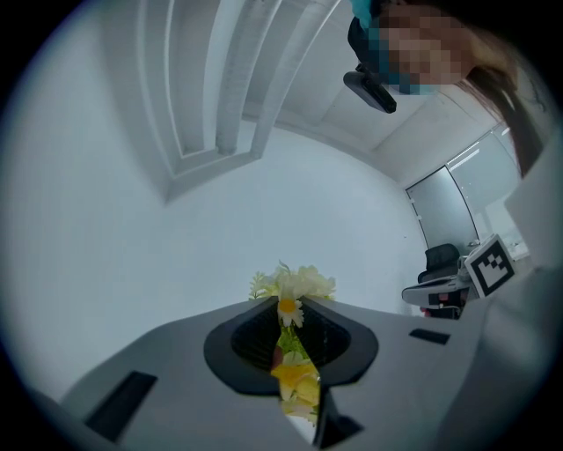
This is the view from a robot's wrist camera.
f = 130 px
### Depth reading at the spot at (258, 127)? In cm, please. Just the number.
68.3

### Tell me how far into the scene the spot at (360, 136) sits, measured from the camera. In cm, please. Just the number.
205.7

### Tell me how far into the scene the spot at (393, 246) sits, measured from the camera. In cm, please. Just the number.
115.1

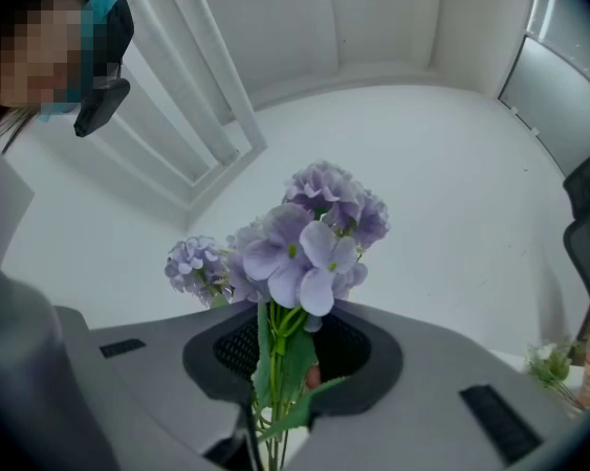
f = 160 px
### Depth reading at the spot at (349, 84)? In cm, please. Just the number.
116.7

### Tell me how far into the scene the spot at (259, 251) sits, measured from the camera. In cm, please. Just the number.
8.7

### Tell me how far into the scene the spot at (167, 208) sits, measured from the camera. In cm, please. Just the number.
68.7

